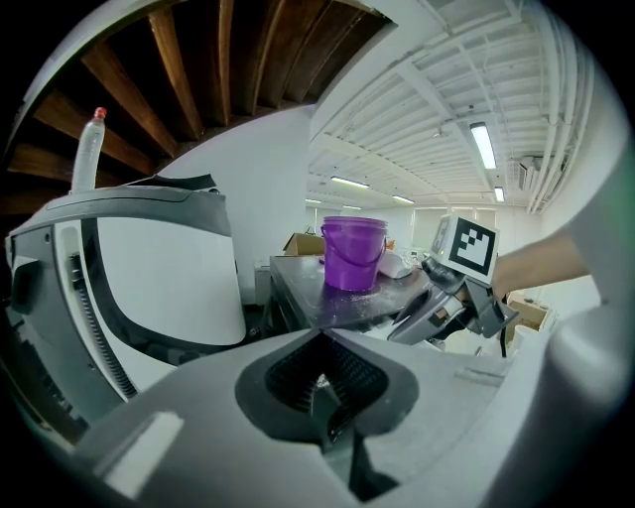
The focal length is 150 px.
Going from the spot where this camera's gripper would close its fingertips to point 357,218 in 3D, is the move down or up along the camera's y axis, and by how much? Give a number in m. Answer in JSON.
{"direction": "up", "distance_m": 0.130}

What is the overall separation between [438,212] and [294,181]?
524.8cm

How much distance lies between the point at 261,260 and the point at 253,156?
1016mm

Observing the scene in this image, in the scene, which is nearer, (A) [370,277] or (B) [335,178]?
(A) [370,277]

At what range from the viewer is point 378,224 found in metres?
0.301

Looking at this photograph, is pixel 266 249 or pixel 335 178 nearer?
pixel 266 249

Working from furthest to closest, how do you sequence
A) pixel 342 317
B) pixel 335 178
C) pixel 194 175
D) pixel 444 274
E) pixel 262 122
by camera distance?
pixel 335 178, pixel 262 122, pixel 194 175, pixel 342 317, pixel 444 274

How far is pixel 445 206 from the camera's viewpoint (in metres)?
4.047

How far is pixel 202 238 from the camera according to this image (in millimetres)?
247

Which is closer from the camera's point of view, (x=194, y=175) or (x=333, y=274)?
(x=333, y=274)

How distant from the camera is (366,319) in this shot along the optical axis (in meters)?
0.221

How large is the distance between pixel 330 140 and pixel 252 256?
2278 millimetres

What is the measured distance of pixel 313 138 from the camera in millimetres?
1917

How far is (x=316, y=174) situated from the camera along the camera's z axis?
381.6 centimetres

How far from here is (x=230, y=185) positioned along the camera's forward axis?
3.938ft

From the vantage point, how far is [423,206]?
450.8 centimetres

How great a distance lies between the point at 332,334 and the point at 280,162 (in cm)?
168.7

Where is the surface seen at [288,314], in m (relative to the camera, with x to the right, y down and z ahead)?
(-0.071, 0.135, 0.330)

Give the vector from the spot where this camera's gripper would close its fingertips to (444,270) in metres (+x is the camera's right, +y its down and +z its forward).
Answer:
(0.143, -0.036, 0.037)

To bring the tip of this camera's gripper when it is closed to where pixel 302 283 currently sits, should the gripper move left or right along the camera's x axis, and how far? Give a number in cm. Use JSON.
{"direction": "left", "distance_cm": 4.9}

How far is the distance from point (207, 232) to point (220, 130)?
1.492m

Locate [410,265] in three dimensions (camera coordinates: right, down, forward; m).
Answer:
(0.292, 0.031, 0.434)

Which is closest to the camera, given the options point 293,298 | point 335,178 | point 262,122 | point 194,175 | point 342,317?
point 342,317

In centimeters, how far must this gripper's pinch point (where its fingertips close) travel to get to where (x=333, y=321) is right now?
11.2

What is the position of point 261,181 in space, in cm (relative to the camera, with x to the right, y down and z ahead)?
(-56.4, -73.8, 133.2)

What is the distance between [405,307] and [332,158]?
3453mm

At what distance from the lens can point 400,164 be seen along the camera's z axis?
2714mm
